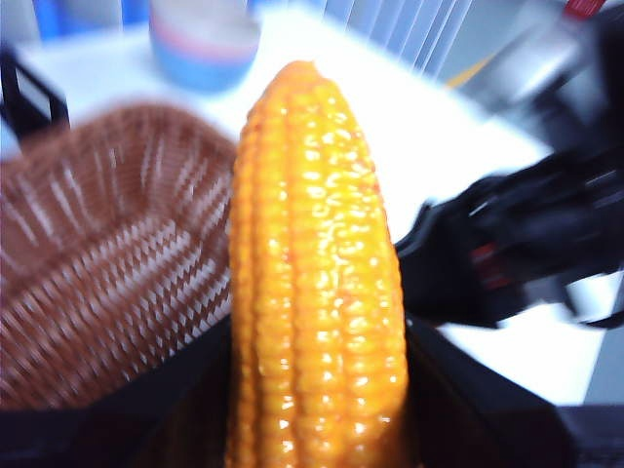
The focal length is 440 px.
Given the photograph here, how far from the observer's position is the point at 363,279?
9.9 centimetres

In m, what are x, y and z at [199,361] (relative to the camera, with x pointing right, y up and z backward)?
(-0.027, -0.028, -0.098)

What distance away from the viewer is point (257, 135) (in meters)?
0.108

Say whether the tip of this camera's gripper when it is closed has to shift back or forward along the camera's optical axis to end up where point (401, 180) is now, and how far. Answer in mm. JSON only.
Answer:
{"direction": "forward", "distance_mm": 514}

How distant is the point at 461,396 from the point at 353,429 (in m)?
0.023

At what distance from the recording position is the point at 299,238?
0.322ft

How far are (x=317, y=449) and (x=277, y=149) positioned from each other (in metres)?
0.066

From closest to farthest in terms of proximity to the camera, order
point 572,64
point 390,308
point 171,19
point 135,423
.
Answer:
point 135,423 → point 390,308 → point 572,64 → point 171,19

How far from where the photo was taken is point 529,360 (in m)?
0.483

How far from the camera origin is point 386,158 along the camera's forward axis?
0.676 metres

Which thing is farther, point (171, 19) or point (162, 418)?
point (171, 19)

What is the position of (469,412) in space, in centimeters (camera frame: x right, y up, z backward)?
(2.9, -3.4, -8.6)

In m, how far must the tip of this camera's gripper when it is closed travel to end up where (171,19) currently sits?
0.575

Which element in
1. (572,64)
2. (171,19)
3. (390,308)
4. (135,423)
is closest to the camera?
(135,423)

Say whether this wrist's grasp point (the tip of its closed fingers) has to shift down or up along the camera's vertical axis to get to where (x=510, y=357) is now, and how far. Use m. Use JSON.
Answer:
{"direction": "down", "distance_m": 0.105}

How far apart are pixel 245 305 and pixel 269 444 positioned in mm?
29

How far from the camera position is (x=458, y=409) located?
88mm

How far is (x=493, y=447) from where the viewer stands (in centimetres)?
8.2

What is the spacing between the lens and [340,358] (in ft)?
0.306

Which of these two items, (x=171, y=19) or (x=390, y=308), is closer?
(x=390, y=308)

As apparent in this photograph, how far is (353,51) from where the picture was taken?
3.007ft

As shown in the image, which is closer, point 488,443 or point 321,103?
point 488,443

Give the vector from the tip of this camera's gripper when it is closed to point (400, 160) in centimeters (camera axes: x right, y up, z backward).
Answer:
(12.4, 14.1, -55.0)

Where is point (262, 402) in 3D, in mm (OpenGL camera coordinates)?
(-12, -36, -94)

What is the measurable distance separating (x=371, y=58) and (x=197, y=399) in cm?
93.1

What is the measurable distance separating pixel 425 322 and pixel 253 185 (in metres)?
0.059

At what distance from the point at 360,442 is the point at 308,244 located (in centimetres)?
4.2
